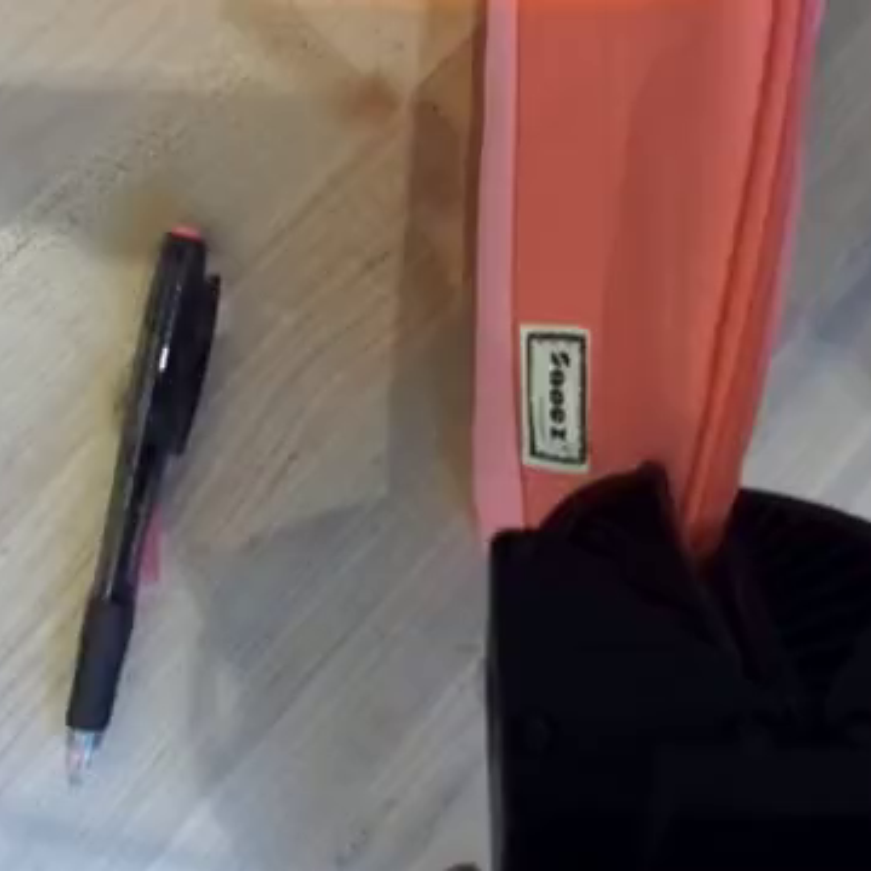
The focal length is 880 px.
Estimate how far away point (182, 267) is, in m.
0.216
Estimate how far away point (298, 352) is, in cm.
23.9
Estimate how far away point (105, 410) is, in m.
0.224
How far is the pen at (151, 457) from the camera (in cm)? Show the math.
Physical span ≈ 14.2 cm
Endpoints: (90, 763), (197, 230)
Apparent span = √((197 - 90)² + (763 - 230)²) = 544 px
Distance = focal length × physical span / apparent span = 880 × 14.2 / 544 = 23.0 cm
